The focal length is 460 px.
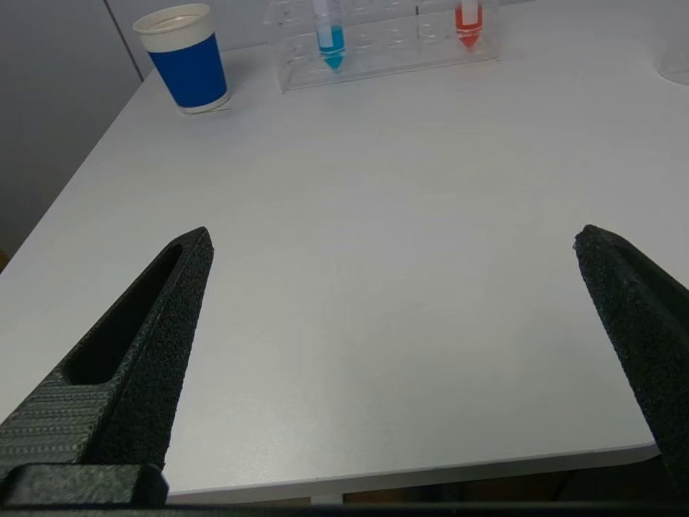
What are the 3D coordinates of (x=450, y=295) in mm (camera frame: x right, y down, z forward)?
(62, 22, 269)

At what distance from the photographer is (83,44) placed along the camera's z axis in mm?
658

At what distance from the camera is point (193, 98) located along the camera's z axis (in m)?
0.505

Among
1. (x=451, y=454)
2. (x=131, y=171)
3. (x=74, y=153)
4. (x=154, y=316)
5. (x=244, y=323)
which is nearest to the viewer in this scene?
(x=154, y=316)

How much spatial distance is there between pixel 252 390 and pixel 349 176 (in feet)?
0.643

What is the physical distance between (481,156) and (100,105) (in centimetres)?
62.6

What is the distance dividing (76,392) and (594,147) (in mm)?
381

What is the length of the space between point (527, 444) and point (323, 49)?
0.439 m

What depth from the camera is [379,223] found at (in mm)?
326

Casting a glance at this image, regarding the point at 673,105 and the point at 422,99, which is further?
the point at 422,99

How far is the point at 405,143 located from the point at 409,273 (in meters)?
0.156

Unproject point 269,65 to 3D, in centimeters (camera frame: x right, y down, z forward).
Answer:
(-9.6, -24.8, 59.5)

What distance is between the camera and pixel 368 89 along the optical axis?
1.619ft

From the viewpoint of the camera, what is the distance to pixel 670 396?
8.1 centimetres

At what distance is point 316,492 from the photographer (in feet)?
0.694

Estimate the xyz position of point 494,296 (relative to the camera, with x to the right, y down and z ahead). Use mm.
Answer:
(87, 22, 264)

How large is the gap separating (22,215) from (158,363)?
0.990 metres

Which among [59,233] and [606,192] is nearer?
[606,192]

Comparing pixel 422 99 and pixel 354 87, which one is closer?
pixel 422 99

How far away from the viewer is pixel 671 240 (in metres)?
0.273

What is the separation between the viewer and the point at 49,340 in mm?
300

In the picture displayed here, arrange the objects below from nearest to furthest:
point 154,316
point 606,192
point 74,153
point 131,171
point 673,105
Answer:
point 154,316 < point 606,192 < point 673,105 < point 131,171 < point 74,153

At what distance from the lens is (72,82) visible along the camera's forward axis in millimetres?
698
